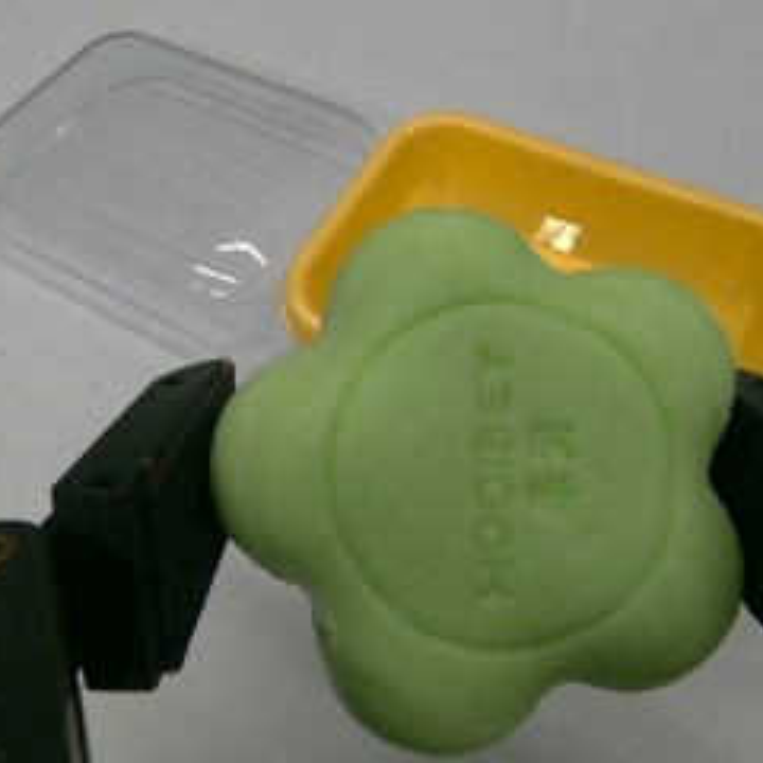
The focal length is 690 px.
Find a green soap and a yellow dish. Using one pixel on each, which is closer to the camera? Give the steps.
Green soap: at (462, 453), depth ≈ 7.2 cm
Yellow dish: at (599, 214), depth ≈ 20.8 cm
Depths: 7.2 < 20.8
Closer: green soap
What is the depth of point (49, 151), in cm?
26.3
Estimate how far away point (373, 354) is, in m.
0.073
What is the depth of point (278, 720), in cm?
16.5
